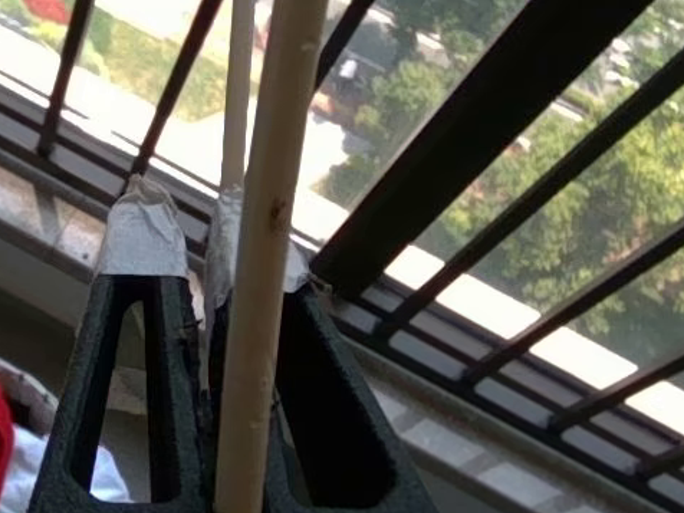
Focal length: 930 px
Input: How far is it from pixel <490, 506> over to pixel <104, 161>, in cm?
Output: 68.7cm
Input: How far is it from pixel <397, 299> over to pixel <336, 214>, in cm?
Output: 15.3cm
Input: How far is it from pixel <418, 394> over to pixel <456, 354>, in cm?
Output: 7.3cm
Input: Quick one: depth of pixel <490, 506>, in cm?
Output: 131.8cm
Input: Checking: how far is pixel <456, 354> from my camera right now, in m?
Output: 1.290m
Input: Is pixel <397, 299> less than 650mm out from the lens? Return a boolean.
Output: false
